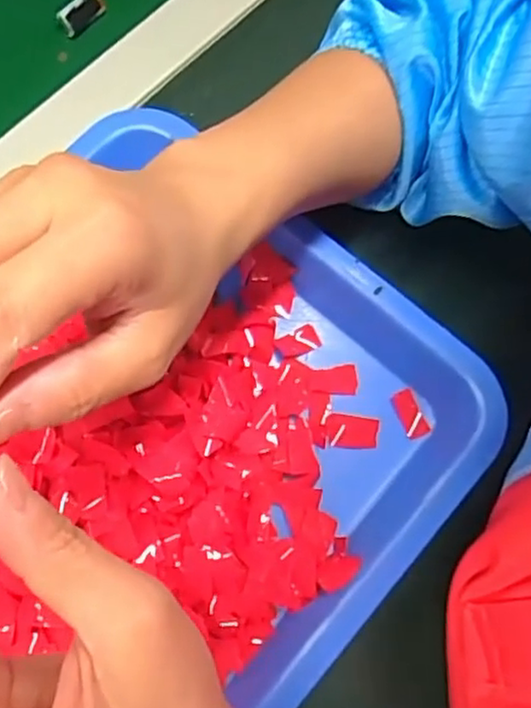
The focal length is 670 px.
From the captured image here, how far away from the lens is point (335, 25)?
0.331m

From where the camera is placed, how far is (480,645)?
26.2cm

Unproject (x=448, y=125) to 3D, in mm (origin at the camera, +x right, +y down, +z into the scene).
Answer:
(77, -99, 307)

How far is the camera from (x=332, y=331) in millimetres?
366

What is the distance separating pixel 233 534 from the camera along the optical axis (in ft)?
1.060

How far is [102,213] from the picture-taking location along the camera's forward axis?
0.166 meters

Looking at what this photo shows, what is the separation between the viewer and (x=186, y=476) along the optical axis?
1.035ft

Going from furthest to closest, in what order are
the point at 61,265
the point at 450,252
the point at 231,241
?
the point at 450,252 > the point at 231,241 > the point at 61,265

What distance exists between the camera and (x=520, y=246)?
37.0 cm

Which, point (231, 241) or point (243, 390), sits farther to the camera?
point (243, 390)

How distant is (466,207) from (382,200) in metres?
0.052

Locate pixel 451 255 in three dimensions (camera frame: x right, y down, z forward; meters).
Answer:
(0.097, -0.052, 0.378)

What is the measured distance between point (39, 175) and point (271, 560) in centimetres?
22.1

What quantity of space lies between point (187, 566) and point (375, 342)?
5.96 inches

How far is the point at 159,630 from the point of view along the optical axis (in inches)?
6.58

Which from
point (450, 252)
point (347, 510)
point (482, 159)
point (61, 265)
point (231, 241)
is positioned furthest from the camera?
point (450, 252)

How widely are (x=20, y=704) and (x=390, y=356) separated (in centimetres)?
25.0

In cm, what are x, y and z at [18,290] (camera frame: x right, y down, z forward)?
(-5.9, -1.5, 15.2)

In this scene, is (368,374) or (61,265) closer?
(61,265)

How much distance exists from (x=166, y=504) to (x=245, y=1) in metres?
0.319

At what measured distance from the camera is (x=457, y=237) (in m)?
0.373

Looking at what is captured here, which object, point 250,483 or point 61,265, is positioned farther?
point 250,483
